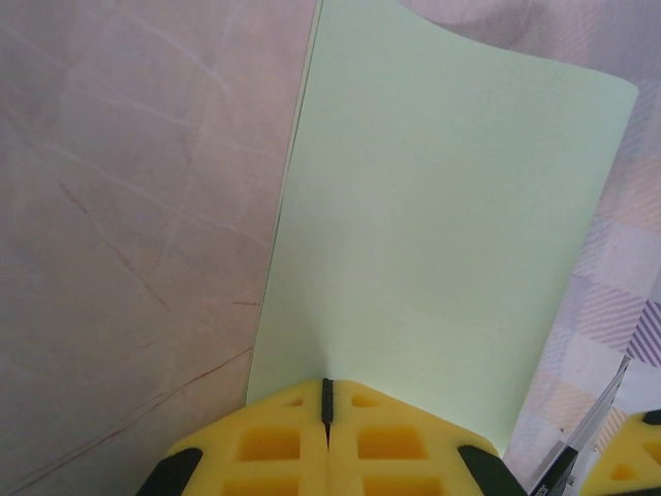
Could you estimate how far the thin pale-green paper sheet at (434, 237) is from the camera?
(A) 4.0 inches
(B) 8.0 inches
(A) 4.0 inches
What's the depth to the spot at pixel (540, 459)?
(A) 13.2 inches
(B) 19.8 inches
(A) 13.2 inches
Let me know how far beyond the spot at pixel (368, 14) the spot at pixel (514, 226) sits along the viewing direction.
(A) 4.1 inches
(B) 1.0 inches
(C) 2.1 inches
(C) 2.1 inches
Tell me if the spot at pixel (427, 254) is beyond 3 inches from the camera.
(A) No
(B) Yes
(B) Yes
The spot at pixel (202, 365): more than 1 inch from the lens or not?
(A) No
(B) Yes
(B) Yes
